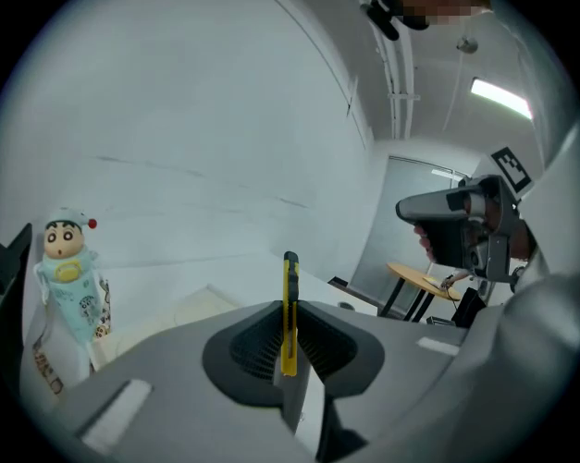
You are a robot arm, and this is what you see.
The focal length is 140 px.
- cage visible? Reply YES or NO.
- NO
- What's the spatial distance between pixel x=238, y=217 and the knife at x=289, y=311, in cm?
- 52.4cm
